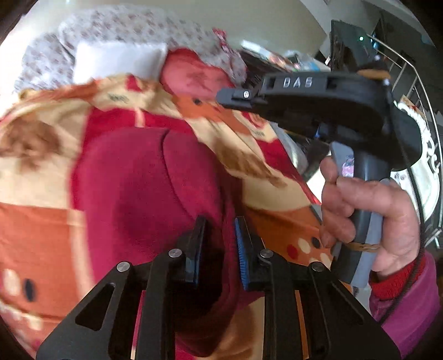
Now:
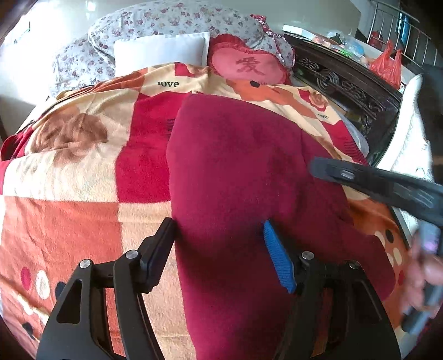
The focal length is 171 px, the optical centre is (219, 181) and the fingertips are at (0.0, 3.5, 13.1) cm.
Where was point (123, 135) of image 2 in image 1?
[74, 147]
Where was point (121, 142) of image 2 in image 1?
[72, 154]
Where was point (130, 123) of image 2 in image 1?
[81, 135]
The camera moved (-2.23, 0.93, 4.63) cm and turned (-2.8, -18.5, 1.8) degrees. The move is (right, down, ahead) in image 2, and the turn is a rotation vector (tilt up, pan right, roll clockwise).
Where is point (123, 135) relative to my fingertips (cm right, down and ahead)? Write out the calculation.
Match in image 1: (74, 147)
Lens distortion: too large to triangulate
Depth by eye ≈ 25.5 cm
Right of the camera ≈ -16.6 cm
Down from the camera ≈ -7.8 cm
From the fingertips = (right, down, depth) - fingertips = (-16.6, -7.8, 25.5) - (0.0, 3.5, 13.1) = (-16.6, -11.3, 12.4) cm
Between the fingers? no
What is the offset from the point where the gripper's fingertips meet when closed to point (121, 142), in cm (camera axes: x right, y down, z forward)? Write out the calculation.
Match in image 1: (72, 154)
Lens distortion: too large to triangulate
Depth by eye ≈ 24.1 cm
Right of the camera ≈ -16.0 cm
Down from the camera ≈ -6.4 cm
From the fingertips = (right, down, depth) - fingertips = (-16.0, -6.4, 24.1) - (0.0, 3.5, 13.1) = (-16.0, -9.9, 11.0) cm
Between the fingers? no
